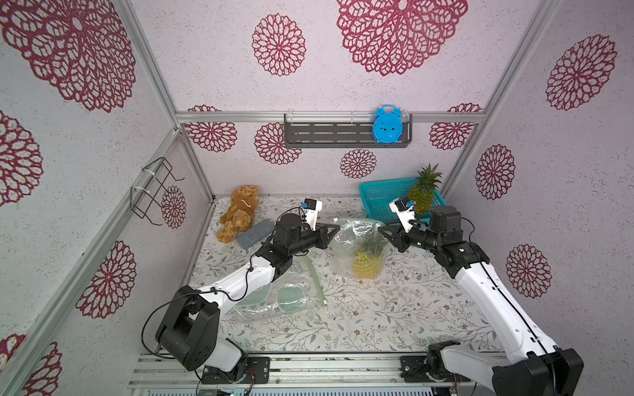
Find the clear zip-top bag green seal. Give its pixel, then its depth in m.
(301, 289), 0.918 m
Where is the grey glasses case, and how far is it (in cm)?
(249, 237), 103.8 cm
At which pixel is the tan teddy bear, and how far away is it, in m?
(238, 218), 0.946 m
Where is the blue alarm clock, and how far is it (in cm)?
(387, 124), 90.4 cm
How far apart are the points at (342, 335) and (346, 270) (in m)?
0.242
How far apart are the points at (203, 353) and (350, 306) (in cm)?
55.2
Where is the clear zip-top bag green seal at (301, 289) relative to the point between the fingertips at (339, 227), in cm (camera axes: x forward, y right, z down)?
13.5, -12.9, 23.6
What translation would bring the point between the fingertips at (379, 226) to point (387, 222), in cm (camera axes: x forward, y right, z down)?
-1.3, 2.0, -1.1
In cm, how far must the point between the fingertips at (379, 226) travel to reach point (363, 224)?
4.9
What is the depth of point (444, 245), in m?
0.579
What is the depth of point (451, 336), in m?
0.821
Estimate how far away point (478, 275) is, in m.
0.494
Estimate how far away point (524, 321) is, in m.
0.429
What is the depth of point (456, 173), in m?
1.144
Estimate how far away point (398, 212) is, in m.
0.656
